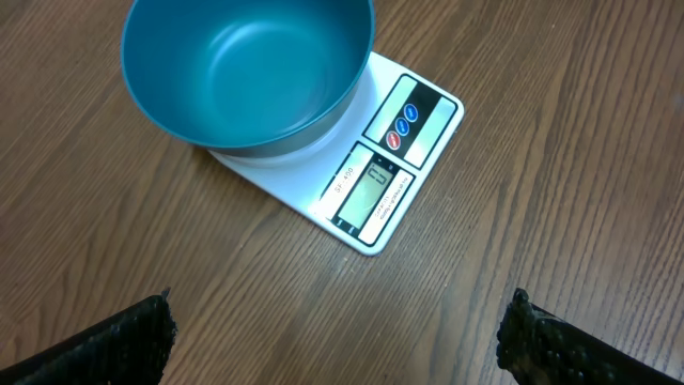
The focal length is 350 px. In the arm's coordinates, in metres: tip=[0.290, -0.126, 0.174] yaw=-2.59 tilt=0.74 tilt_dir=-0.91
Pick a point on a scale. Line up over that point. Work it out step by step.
Scale: pixel (347, 181)
Spot straight below the gripper: (364, 301)
Gap right in the image ≈ -0.013 m
Gap up in the image ≈ 0.092 m
Image right, in the arm's axes = (cos(yaw), sin(yaw)) = (cos(-2.59), sin(-2.59)) = (-0.852, -0.524)
Image up, in the arm's axes = (-sin(yaw), cos(yaw)) = (0.524, -0.852)
Move = gap right × image right + gap up × image up = -0.013 × (-0.852, -0.524) + 0.092 × (0.524, -0.852) = (0.059, -0.072) m
Goal = tip + move = (0.290, -0.126) + (0.059, -0.072) = (0.349, -0.198) m
Length of the move = √(0.059² + (-0.072)²) = 0.093 m
Lined up to begin with (within 0.02 m)? 0.093 ≥ 0.02, so no
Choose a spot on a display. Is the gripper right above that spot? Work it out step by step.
Display: pixel (374, 182)
Spot straight below the gripper: (364, 301)
Gap right in the image ≈ 0.008 m
Gap up in the image ≈ 0.091 m
Image right, in the arm's axes = (cos(yaw), sin(yaw)) = (cos(-2.59), sin(-2.59)) = (-0.852, -0.524)
Image up, in the arm's axes = (-sin(yaw), cos(yaw)) = (0.524, -0.852)
Move = gap right × image right + gap up × image up = 0.008 × (-0.852, -0.524) + 0.091 × (0.524, -0.852) = (0.041, -0.082) m
Goal = tip + move = (0.290, -0.126) + (0.041, -0.082) = (0.331, -0.208) m
Length of the move = √(0.041² + (-0.082)²) = 0.092 m
Lined up (within 0.02 m)? 0.092 ≥ 0.02, so no
